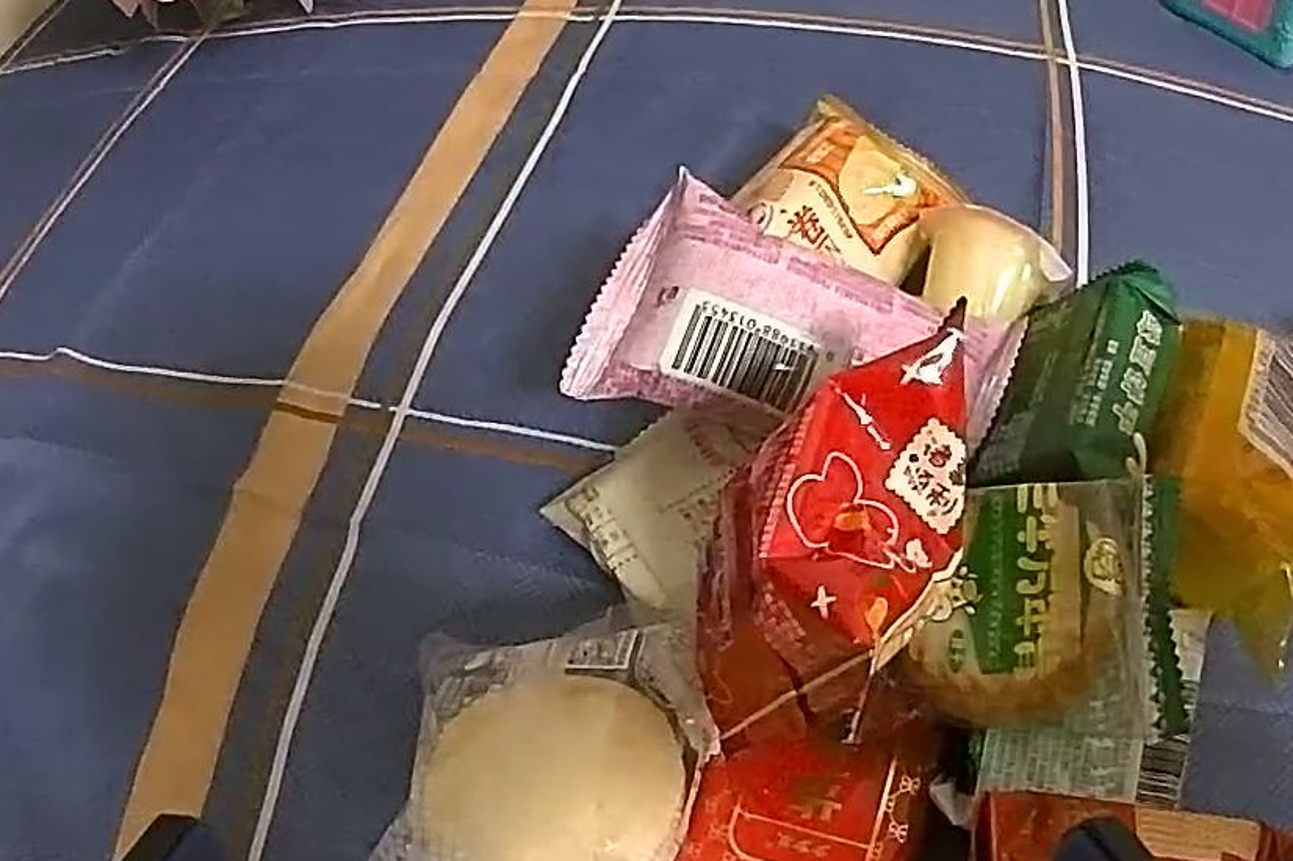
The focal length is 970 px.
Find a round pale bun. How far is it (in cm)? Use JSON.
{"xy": [548, 803], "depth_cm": 18.7}
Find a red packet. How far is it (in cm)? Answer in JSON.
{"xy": [836, 536], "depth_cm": 17.1}
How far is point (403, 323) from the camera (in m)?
0.30
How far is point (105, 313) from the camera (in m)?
0.33
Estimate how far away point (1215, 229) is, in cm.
28.7
